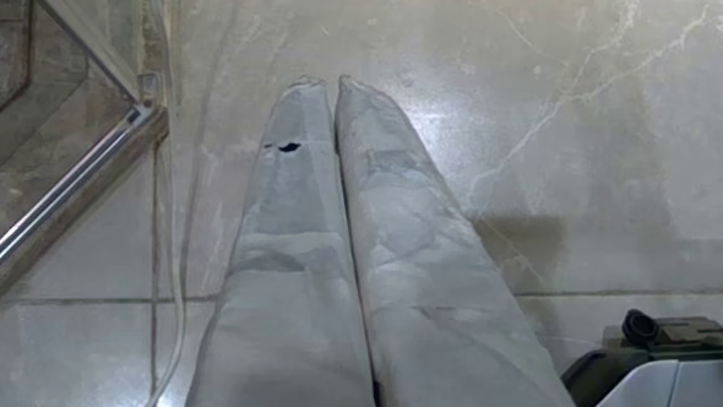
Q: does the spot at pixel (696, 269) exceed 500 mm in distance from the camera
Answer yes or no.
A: Yes
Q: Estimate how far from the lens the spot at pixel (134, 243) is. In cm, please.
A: 70.7 cm
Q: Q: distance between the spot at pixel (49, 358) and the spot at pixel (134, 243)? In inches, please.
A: 4.9 in
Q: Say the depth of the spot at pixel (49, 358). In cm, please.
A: 68.9 cm
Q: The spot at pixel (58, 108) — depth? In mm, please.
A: 692 mm
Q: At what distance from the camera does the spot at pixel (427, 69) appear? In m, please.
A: 0.756 m
